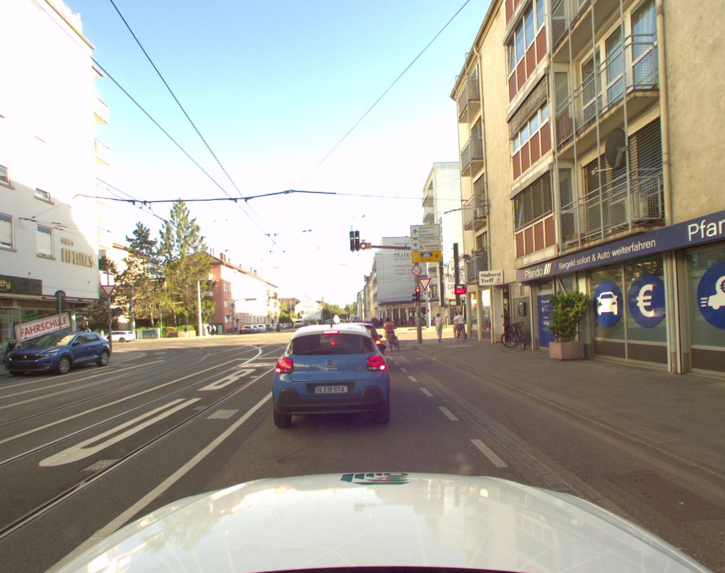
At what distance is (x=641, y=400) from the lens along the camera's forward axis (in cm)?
603

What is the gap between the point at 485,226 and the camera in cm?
1982

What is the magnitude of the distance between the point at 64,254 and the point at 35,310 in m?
3.24

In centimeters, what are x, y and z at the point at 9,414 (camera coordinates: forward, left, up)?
(750, 647, -233)

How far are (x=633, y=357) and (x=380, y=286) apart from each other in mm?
65009

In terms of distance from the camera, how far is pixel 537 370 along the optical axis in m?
9.60

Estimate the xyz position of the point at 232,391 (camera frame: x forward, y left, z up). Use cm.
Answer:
(906, 289, -234)

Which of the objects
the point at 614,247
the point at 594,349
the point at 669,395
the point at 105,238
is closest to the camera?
the point at 669,395

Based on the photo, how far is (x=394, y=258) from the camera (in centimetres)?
7465

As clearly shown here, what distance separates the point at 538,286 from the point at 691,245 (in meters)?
6.84

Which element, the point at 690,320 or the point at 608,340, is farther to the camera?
the point at 608,340

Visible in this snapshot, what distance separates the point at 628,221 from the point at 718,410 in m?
4.67

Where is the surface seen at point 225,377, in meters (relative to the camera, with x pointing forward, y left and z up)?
(11.32, 3.79, -2.53)

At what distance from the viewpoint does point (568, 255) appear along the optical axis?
1134 centimetres

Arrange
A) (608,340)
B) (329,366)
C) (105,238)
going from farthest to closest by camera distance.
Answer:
(105,238)
(608,340)
(329,366)

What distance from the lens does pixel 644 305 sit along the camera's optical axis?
917 centimetres

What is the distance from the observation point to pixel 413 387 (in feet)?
29.6

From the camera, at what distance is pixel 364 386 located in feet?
18.5

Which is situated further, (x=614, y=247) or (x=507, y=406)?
(x=614, y=247)

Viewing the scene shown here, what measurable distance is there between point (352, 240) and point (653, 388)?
1801 cm

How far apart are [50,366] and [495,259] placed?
59.1 ft

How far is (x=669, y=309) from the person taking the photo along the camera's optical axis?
8196 mm

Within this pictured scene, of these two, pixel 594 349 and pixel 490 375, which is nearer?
pixel 490 375
